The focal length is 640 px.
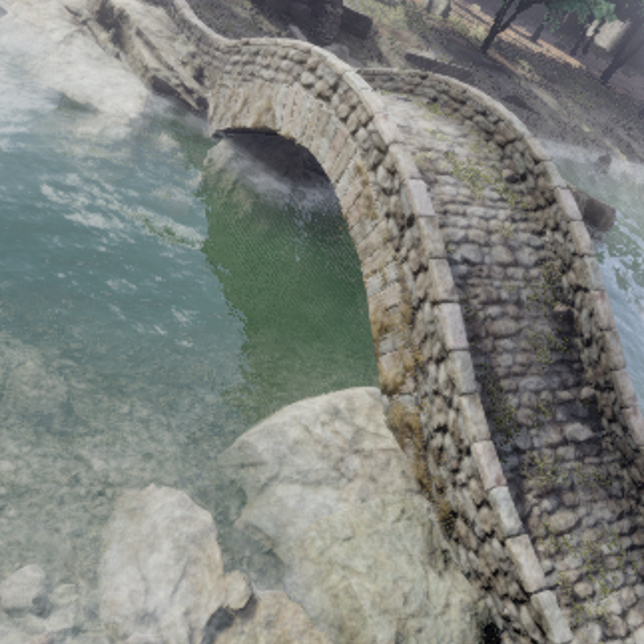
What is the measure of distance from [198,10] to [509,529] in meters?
19.1

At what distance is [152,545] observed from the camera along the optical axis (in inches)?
316

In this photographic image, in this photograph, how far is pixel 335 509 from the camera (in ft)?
31.3

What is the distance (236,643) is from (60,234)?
9766mm

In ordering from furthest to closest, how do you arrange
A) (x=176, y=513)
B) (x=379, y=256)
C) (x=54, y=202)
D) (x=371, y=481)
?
(x=54, y=202), (x=379, y=256), (x=371, y=481), (x=176, y=513)

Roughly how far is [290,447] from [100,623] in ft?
12.9

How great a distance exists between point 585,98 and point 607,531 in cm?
3192

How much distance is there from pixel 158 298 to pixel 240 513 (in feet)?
18.3

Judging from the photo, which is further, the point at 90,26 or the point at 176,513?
the point at 90,26

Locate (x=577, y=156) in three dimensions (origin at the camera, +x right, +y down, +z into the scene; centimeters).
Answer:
(1214, -770, 3203)

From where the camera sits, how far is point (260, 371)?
12.6 metres

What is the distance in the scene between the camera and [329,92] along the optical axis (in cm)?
1254

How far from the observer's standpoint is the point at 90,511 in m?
8.68

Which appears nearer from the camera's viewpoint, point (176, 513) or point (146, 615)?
point (146, 615)

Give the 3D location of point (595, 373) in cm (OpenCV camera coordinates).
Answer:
(500, 101, 1187)

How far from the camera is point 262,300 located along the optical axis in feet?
48.2

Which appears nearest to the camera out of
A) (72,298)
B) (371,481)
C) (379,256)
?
(371,481)

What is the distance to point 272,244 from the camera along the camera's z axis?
16626mm

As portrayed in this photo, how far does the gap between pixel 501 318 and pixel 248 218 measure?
7.71m

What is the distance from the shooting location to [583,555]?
32.6ft

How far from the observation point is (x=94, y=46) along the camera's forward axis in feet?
58.3

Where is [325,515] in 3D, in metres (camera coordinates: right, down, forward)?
(0.05, 2.99, 9.51)

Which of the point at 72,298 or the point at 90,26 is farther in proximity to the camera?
the point at 90,26
